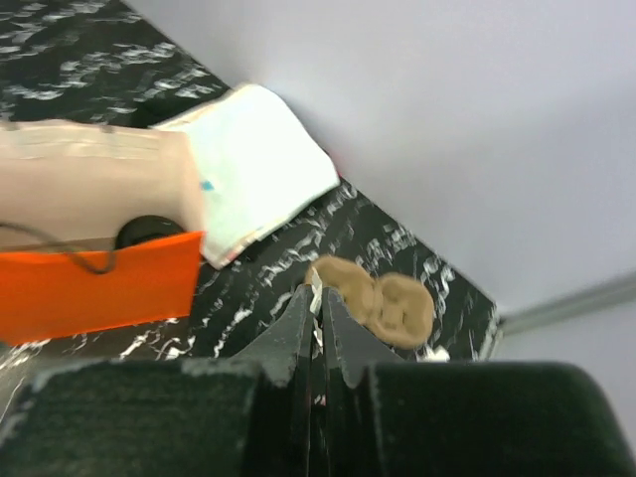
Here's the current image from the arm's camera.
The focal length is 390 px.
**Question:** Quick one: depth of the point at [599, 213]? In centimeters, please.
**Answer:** 54.5 centimeters

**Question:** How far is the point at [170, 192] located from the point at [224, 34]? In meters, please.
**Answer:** 0.388 meters

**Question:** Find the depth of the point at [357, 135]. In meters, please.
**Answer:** 0.685 meters

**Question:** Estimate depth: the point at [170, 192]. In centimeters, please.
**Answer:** 46.2 centimeters

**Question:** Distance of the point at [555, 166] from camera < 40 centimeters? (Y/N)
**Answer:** N

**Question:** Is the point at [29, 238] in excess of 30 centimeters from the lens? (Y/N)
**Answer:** Y

